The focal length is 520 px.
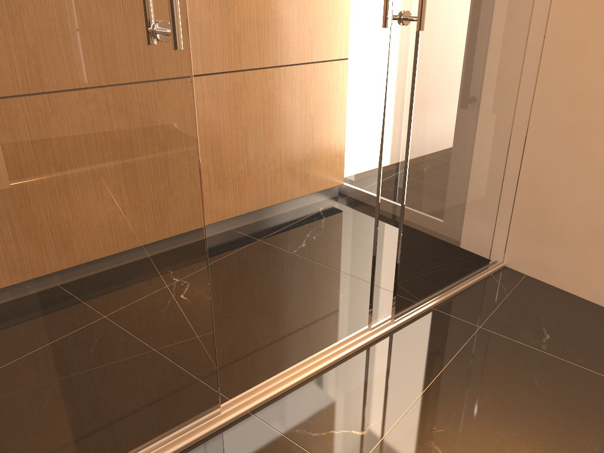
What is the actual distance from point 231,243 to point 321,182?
805mm

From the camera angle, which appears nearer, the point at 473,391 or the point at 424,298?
the point at 473,391

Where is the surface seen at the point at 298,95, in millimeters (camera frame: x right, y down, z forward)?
(-23, -778, 3101)

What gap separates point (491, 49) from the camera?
2.06m

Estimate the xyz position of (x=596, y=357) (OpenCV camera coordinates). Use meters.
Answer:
(1.18, 0.52, 2.09)

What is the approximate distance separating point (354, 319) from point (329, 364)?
0.34 meters

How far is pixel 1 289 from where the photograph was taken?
119 cm

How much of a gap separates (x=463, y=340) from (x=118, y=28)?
69.0 inches

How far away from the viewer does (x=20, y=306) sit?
123 centimetres

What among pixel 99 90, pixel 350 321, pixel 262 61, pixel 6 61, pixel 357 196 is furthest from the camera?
pixel 357 196

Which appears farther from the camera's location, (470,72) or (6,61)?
(470,72)

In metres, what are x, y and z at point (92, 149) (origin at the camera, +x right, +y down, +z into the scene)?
(-0.49, -0.18, 1.22)

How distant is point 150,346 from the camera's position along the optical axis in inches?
59.4

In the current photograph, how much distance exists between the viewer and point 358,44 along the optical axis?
3239 mm

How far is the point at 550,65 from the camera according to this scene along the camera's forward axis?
232cm

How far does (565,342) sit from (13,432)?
6.61ft

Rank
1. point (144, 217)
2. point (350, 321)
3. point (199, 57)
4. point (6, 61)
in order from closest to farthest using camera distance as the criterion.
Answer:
point (6, 61) < point (144, 217) < point (350, 321) < point (199, 57)

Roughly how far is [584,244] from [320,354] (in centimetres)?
134

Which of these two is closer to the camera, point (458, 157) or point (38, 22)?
point (38, 22)

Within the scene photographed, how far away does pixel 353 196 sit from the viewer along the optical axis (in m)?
3.64

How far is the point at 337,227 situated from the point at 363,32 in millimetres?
1204

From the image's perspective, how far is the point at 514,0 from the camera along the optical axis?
206 centimetres

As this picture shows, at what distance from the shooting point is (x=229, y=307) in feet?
7.91
